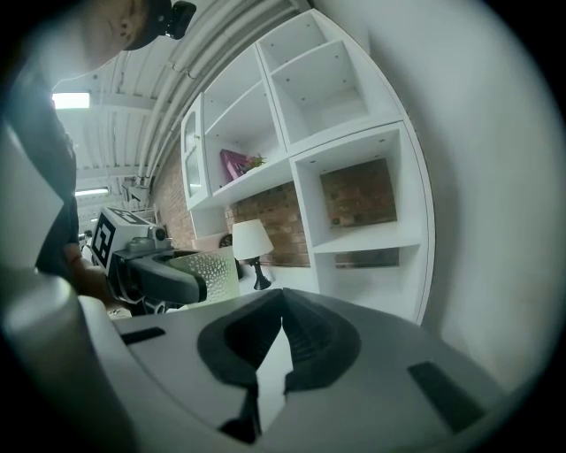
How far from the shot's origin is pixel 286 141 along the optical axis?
32.2 centimetres

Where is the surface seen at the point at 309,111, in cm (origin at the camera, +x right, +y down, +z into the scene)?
(11.4, -49.6, 47.9)

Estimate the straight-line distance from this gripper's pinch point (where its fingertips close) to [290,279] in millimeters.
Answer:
606

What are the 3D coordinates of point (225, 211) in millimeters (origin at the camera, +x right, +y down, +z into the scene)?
(-447, -102, 995)

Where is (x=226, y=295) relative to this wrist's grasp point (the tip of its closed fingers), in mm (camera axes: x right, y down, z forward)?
(-54, 22, 21)

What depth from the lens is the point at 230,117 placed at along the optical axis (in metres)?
0.461

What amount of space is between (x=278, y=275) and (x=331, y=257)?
358mm

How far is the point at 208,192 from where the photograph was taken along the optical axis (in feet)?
1.763

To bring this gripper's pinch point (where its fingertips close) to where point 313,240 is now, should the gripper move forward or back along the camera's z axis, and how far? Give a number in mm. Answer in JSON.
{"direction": "forward", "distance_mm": 242}

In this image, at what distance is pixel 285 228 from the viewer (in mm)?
740

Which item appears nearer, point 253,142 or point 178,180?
point 253,142

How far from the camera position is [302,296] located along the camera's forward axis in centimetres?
8.8

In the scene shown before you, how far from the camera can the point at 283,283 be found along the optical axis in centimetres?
67.1

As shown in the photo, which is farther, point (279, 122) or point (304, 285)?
point (304, 285)

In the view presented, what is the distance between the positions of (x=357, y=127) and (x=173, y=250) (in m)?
0.416

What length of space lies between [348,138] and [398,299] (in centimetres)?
50.2

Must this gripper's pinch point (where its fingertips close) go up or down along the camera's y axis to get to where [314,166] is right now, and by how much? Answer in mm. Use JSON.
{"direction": "up", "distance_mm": 235}

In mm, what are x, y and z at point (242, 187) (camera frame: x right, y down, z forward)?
(-165, -155, 523)

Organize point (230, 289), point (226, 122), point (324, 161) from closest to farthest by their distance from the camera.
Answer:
point (230, 289) → point (324, 161) → point (226, 122)

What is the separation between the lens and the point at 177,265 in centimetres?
10.4

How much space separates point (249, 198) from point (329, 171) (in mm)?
539

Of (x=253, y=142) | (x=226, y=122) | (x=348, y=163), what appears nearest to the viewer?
(x=348, y=163)

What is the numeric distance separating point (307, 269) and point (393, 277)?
0.366 m

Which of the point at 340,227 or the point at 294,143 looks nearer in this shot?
the point at 294,143

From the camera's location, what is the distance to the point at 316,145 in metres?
0.287

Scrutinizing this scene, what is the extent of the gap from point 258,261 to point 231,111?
2.319 feet

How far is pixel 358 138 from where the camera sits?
9.34 inches
